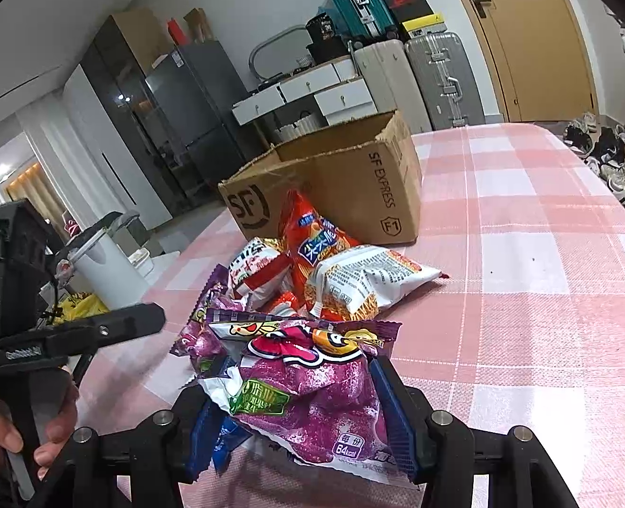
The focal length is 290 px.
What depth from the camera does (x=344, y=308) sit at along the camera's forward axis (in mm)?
193

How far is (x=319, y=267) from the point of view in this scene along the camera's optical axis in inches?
8.59

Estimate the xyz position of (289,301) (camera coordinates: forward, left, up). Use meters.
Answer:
(0.244, 0.020, -0.040)

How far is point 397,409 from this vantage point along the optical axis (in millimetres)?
77

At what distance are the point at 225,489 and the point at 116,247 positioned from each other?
79.9cm

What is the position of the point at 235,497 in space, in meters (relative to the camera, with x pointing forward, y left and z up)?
(0.132, 0.048, -0.153)

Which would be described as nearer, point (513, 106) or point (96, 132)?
point (513, 106)

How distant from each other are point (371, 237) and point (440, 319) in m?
0.116

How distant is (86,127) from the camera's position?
2424mm

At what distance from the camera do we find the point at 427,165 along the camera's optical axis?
16.31 inches

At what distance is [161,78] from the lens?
73.80 inches

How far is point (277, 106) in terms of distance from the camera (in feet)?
6.164

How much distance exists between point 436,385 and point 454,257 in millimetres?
124

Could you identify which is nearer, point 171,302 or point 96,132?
point 171,302

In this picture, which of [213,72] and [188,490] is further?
[213,72]

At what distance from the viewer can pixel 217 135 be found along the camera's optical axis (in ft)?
6.976

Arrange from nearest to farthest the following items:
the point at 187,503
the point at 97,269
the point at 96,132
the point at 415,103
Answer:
the point at 187,503, the point at 97,269, the point at 415,103, the point at 96,132

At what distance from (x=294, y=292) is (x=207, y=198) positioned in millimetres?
2672

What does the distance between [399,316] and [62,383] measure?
0.282 metres

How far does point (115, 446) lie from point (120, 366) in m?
0.342

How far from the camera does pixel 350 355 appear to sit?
0.100m

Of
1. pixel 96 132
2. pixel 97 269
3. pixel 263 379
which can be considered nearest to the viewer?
pixel 263 379

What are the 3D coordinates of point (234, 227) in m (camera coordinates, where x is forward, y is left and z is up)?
(0.546, 0.150, 0.053)
